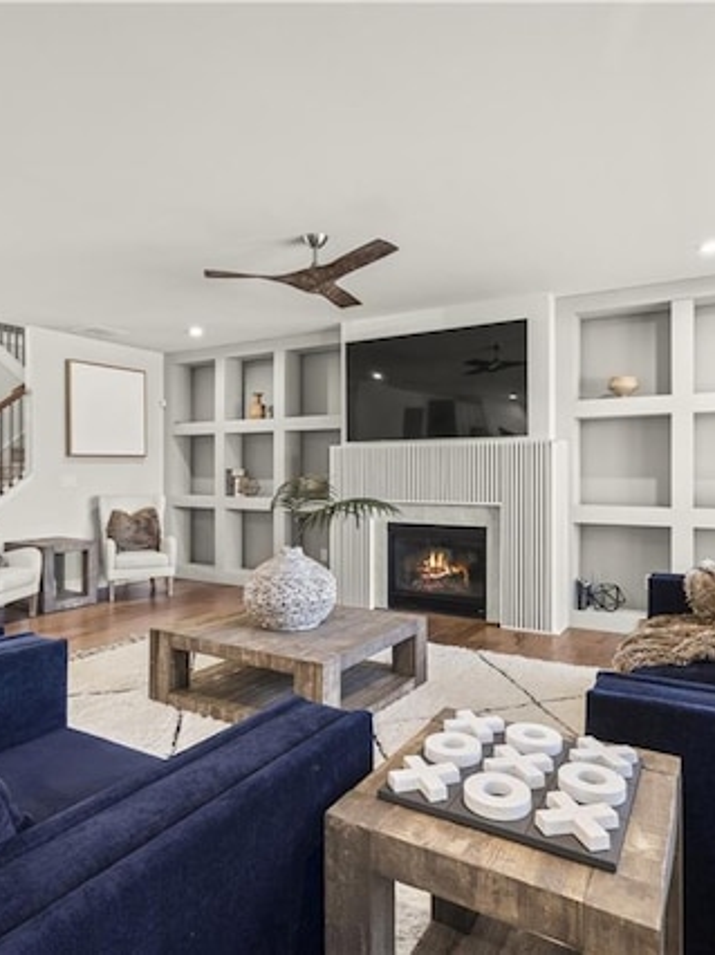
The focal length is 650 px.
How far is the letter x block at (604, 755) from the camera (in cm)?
128.1
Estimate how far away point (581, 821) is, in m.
1.04
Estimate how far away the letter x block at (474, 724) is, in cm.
142.3
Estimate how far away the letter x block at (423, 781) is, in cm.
118.6
